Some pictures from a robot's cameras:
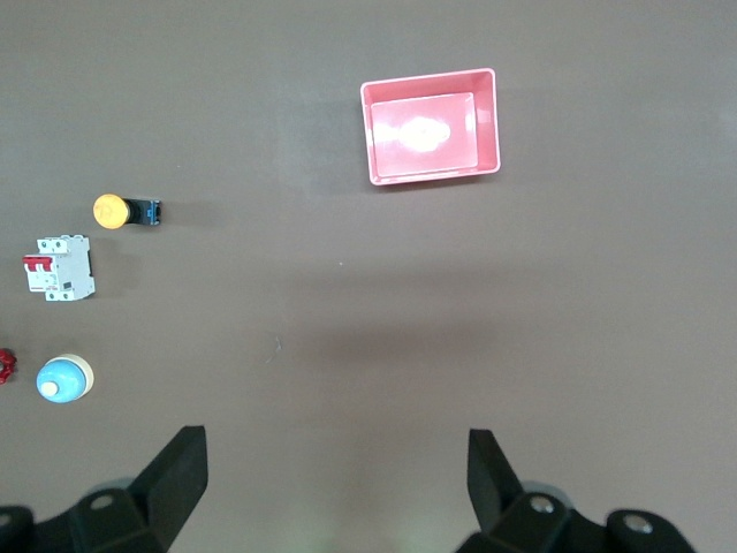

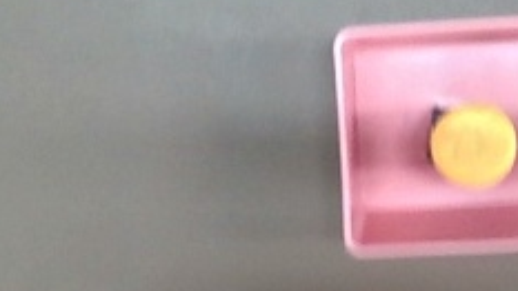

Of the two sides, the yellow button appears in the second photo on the right.
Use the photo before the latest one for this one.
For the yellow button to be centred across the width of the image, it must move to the right.
